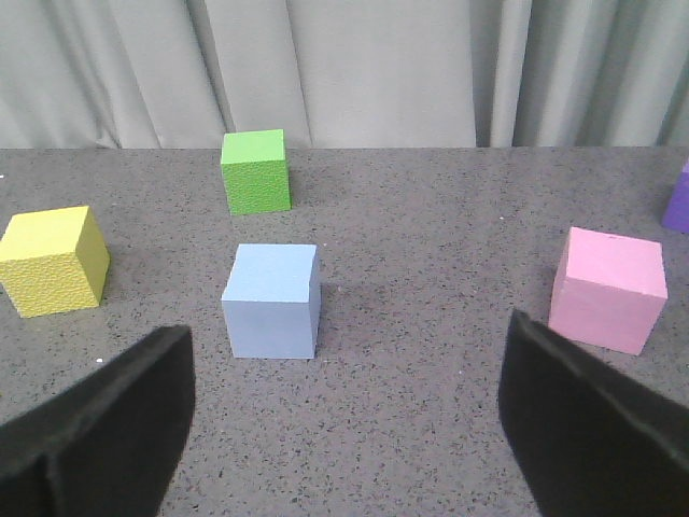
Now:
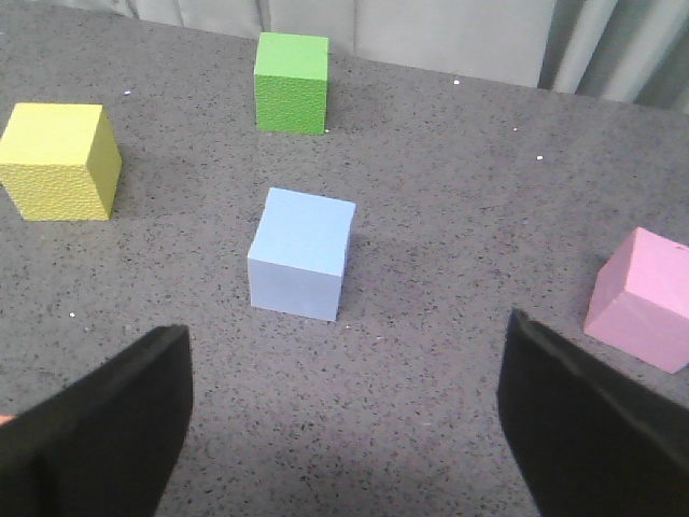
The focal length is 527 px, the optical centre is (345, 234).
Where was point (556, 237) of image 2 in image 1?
[510, 259]
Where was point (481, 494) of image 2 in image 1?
[471, 489]
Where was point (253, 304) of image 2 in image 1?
[235, 355]
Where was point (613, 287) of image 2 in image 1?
[560, 281]
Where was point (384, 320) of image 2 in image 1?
[360, 350]
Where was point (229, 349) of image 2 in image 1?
[215, 397]
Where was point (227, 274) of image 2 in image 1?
[210, 334]
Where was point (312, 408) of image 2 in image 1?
[298, 436]
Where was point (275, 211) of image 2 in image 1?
[244, 260]
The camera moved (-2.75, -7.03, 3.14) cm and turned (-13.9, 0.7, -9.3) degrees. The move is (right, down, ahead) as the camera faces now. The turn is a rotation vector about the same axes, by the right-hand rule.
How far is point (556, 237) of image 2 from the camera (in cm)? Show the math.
Same point in image 1: (510, 259)
Lens distortion: small
With the camera's turn undone = (510, 259) rotated by (13.9, -0.7, 9.3) degrees = (509, 157)
Shift in y = 157 - 237 = -80 px
Pixels from centre = 157 - 234 = -77 px
Depth = (focal length * move down - pixels from centre * move ahead) / shift = (527 * (-7.03) - (-77) * 3.14) / (-80) = (-3704.81 - (-241.78)) / (-80) = -3463.03 / (-80) = 43.3 cm
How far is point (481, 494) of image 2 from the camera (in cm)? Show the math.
Same point in image 1: (471, 489)
Lens distortion: small
With the camera's turn undone = (471, 489) rotated by (13.9, -0.7, 9.3) degrees = (425, 360)
Shift in y = 360 - 494 = -134 px
Pixels from centre = 360 - 234 = 126 px
Depth = (focal length * move down - pixels from centre * move ahead) / shift = (527 * (-7.03) - 126 * 3.14) / (-134) = (-3704.81 - 395.64) / (-134) = -4100.45 / (-134) = 30.6 cm
